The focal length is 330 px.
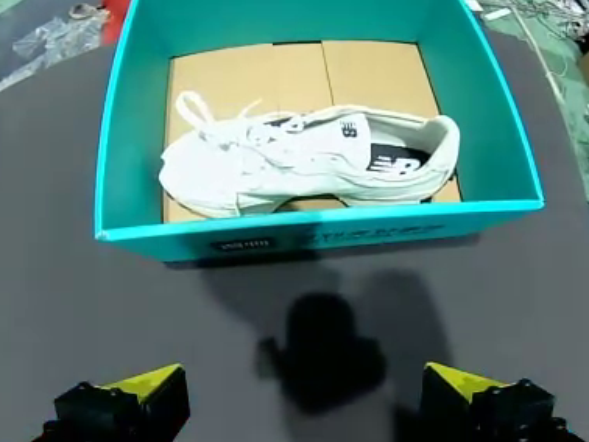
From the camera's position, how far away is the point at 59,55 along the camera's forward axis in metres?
1.35

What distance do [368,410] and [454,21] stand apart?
460 millimetres

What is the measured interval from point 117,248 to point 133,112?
0.16 meters

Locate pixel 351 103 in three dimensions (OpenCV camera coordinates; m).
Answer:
(0.070, -0.148, 0.390)

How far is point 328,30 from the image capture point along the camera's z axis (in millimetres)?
391

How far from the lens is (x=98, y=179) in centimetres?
22.5

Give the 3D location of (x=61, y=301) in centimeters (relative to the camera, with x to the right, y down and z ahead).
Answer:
(-29.9, 9.4, 33.7)

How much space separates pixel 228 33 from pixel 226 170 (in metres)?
0.22

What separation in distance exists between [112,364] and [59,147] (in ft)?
1.03

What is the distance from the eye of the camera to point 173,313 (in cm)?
33.8

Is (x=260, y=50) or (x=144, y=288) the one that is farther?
(x=260, y=50)

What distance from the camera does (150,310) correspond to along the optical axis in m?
0.34

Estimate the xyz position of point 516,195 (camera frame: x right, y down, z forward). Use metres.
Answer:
(0.208, -0.029, 0.260)

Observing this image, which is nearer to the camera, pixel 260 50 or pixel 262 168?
pixel 262 168

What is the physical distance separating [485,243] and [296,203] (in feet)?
0.78

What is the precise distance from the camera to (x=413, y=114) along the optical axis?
0.39 metres

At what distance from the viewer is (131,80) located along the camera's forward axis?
280 mm

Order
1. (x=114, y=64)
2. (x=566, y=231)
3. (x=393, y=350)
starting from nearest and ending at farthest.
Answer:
(x=114, y=64) → (x=393, y=350) → (x=566, y=231)

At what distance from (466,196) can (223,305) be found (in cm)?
30.5

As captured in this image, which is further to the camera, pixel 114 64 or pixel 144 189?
pixel 144 189

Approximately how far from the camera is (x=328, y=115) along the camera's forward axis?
0.896 feet

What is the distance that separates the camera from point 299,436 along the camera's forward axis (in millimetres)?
307

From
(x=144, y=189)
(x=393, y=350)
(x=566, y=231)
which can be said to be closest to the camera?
(x=144, y=189)
